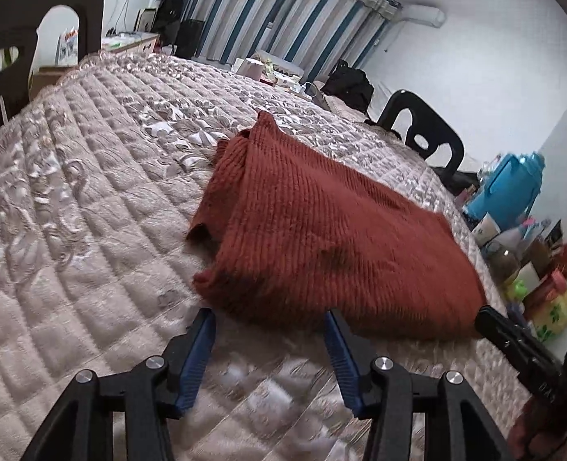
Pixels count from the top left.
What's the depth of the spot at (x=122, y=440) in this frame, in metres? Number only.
0.062

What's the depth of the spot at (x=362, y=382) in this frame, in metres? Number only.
0.069

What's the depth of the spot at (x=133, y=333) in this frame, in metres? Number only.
0.098

